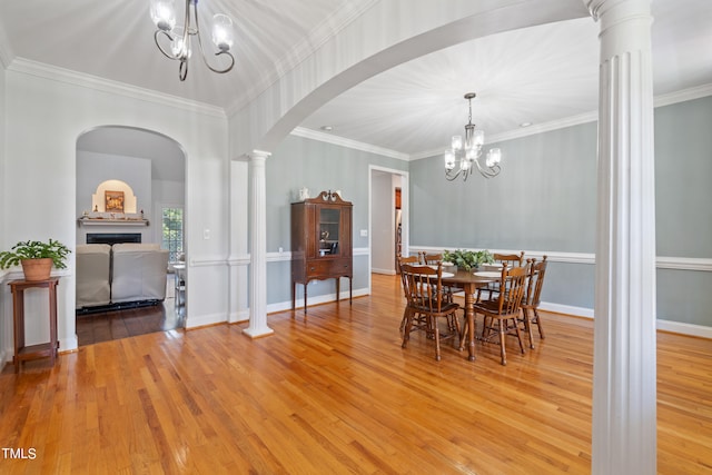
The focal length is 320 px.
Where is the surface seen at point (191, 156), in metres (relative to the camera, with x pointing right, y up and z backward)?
(-2.08, 1.03, -4.11)

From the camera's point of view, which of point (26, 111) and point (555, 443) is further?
point (26, 111)

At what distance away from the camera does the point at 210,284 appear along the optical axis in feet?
14.0

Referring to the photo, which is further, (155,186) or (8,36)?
(155,186)

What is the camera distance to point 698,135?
3.78 metres

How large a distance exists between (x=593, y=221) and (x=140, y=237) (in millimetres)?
10144

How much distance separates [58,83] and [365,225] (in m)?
4.49

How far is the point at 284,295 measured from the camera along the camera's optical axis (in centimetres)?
497

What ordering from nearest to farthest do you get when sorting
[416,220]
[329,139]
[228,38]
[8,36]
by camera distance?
1. [228,38]
2. [8,36]
3. [329,139]
4. [416,220]

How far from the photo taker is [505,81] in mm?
3465

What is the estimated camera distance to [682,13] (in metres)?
2.42

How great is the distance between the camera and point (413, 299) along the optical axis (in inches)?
135

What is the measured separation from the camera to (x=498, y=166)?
17.9 ft

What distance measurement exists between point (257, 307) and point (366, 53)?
2921 millimetres

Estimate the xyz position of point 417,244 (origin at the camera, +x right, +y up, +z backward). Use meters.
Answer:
(1.29, -0.14, -6.79)

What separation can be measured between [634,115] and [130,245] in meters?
6.03

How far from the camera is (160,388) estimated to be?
8.36ft

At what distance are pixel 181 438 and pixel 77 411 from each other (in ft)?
3.01

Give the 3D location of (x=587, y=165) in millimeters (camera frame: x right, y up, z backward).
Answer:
(3271, 1020, -4566)

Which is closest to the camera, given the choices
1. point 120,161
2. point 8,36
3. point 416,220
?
point 8,36

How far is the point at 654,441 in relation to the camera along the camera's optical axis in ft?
3.59

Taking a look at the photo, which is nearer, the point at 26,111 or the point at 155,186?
the point at 26,111

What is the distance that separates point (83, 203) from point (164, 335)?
20.9ft
